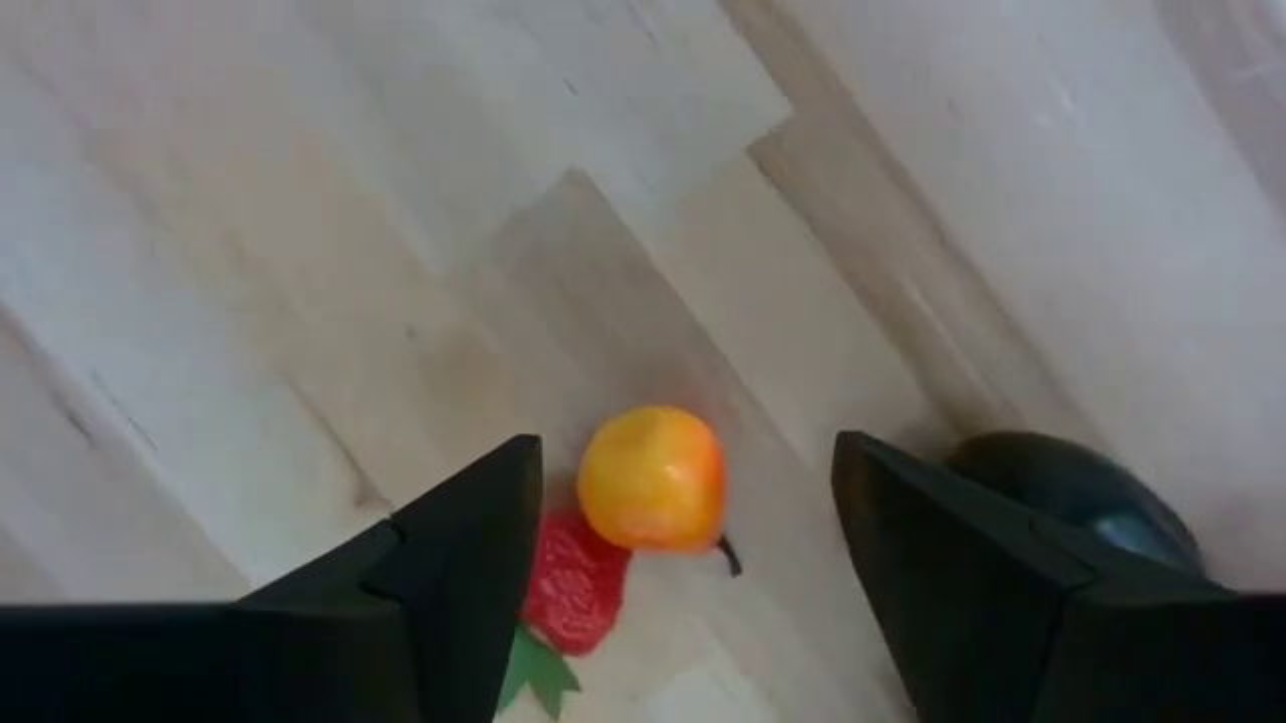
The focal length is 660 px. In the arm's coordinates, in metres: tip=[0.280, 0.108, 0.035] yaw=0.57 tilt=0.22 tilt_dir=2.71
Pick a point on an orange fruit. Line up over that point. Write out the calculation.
Orange fruit: pixel (650, 483)
Spot straight below the gripper: (705, 426)
Offset right in the image ≈ -0.011 m
Offset up in the image ≈ -0.010 m
Image right, in the arm's axes = (cos(yaw), sin(yaw)) = (cos(0.57), sin(0.57)) = (0.842, 0.540)
Image up, in the arm's axes = (-sin(yaw), cos(yaw)) = (-0.540, 0.842)
Move = offset right * image right + offset up * image up = -0.011 * (0.842, 0.540) + (-0.010) * (-0.540, 0.842) = (-0.004, -0.014) m
Goal = tip + move = (0.280, 0.108) + (-0.004, -0.014) = (0.276, 0.094) m
Distance to move = sqrt((-0.004)^2 + (-0.014)^2) = 0.015 m
Lined up already (within 0.02 m)? 0.015 < 0.02, so yes
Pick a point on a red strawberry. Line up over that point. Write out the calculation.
Red strawberry: pixel (583, 563)
Spot straight below the gripper: (705, 426)
Offset right in the image ≈ -0.026 m
Offset up in the image ≈ -0.029 m
Image right, in the arm's axes = (cos(yaw), sin(yaw)) = (cos(0.57), sin(0.57)) = (0.842, 0.540)
Image up, in the arm's axes = (-sin(yaw), cos(yaw)) = (-0.540, 0.842)
Move = offset right * image right + offset up * image up = -0.026 * (0.842, 0.540) + (-0.029) * (-0.540, 0.842) = (-0.006, -0.038) m
Goal = tip + move = (0.280, 0.108) + (-0.006, -0.038) = (0.274, 0.070) m
Distance to move = sqrt((-0.006)^2 + (-0.038)^2) = 0.038 m
Lined up already (within 0.02 m)? 0.038 >= 0.02, so no
